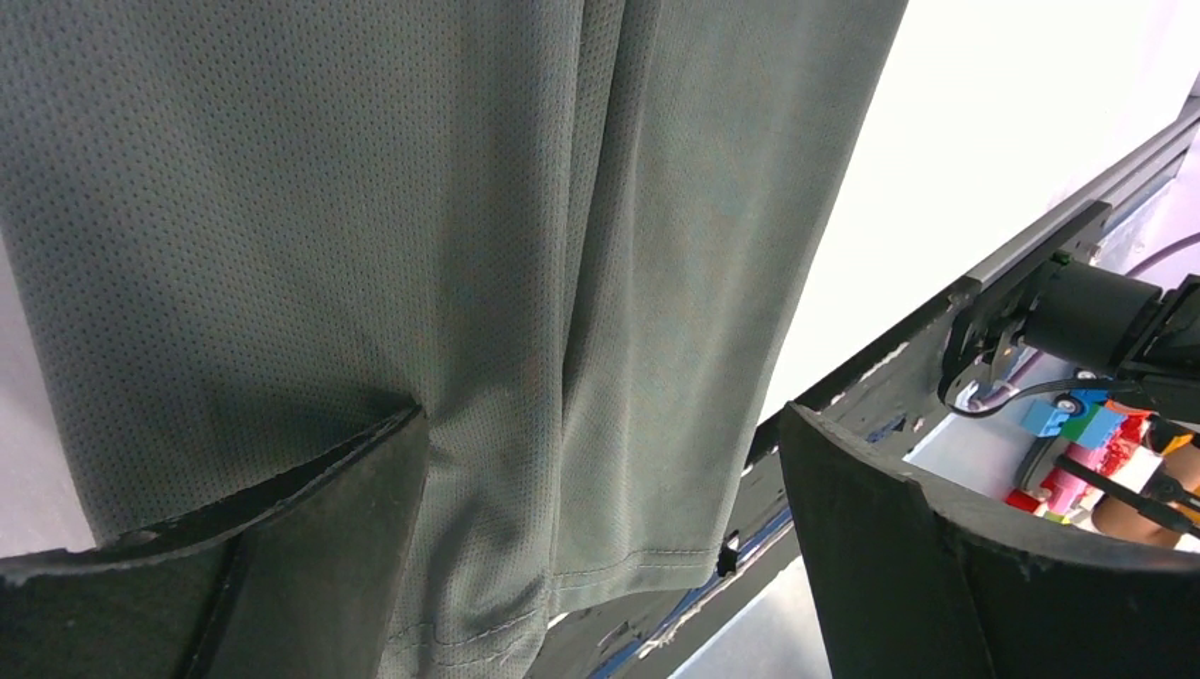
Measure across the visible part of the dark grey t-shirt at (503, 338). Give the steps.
Actual span ≈ 19.4 cm
Edge pixels: (34, 338), (781, 338)
Apparent span = 781 − 34 = 747 px
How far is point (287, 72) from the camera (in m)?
0.098
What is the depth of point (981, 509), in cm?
8.3
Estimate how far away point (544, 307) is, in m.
0.143
